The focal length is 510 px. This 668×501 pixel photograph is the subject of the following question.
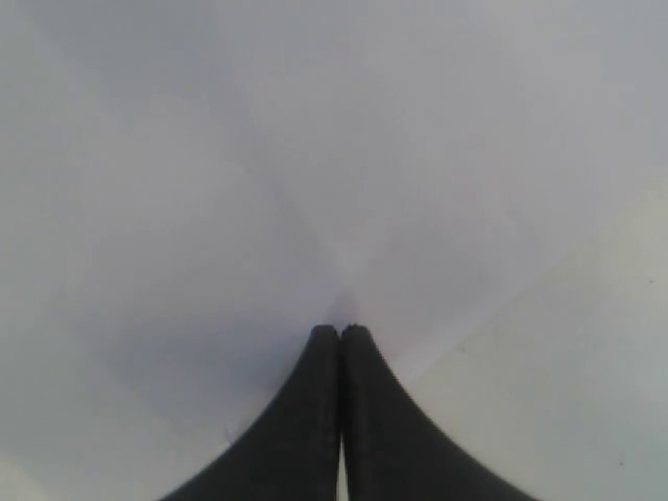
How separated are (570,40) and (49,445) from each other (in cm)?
16.4

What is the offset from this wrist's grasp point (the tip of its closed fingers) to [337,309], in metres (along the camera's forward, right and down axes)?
(0.008, 0.000, -0.011)

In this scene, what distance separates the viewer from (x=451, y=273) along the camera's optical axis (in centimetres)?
13.9

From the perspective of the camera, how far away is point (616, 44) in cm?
15.3

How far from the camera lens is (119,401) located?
11.2cm

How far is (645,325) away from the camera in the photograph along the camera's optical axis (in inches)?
6.52

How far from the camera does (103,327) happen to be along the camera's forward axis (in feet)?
0.360

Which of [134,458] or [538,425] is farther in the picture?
[538,425]

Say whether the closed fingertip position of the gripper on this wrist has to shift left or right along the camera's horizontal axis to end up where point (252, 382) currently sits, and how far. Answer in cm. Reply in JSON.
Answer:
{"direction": "left", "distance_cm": 2.1}

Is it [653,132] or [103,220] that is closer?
[103,220]

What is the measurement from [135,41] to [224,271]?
5.2cm

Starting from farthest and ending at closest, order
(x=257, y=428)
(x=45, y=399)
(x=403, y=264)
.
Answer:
(x=403, y=264) → (x=45, y=399) → (x=257, y=428)

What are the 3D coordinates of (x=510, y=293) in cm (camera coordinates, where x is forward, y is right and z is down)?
(14.6, 5.1, 1.9)

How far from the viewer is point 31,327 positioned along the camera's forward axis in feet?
0.345

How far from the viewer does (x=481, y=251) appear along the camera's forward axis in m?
0.142

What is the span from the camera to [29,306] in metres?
0.105

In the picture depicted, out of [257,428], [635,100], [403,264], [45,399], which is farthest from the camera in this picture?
[635,100]

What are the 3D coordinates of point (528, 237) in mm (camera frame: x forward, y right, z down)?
(147, 56, 3)

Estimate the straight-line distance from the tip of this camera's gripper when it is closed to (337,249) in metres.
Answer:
0.027

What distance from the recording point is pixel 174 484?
117 mm

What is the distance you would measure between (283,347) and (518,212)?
0.075 m

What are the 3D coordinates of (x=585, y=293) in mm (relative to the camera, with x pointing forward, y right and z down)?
(156, 76, 20)

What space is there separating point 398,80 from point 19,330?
0.332 feet

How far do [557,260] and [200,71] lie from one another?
0.365 ft

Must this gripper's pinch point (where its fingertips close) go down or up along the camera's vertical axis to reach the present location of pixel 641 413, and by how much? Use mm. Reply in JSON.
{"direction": "down", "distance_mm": 29}

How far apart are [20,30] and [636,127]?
0.536 feet

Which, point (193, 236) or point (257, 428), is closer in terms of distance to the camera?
point (257, 428)
